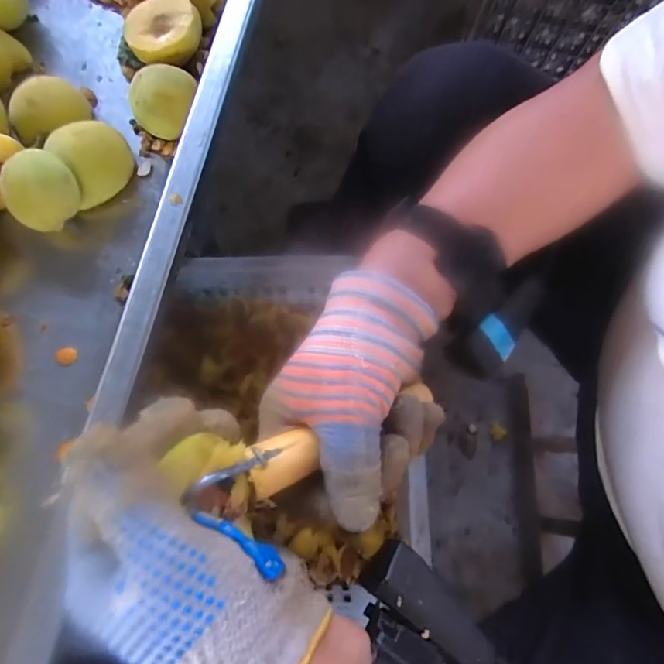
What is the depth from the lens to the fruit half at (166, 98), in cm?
38.1
